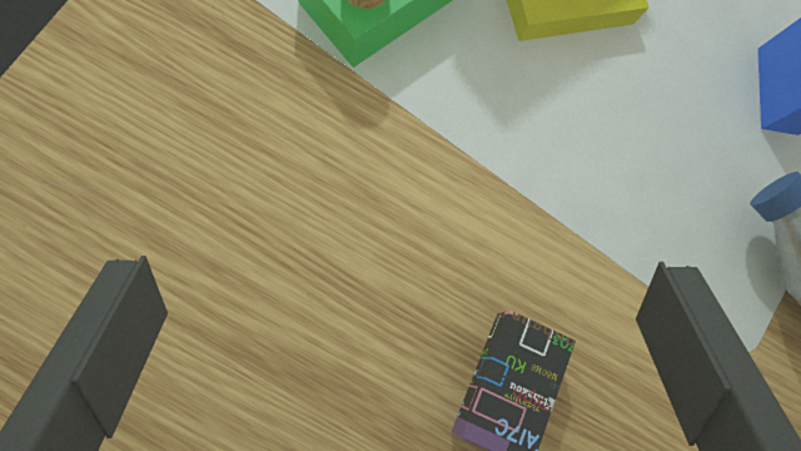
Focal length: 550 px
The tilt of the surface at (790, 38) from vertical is 0°.
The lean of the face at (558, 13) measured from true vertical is 88°.
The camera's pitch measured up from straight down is 15°.
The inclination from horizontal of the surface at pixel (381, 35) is 90°.
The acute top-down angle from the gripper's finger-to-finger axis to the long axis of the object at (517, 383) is 67°.
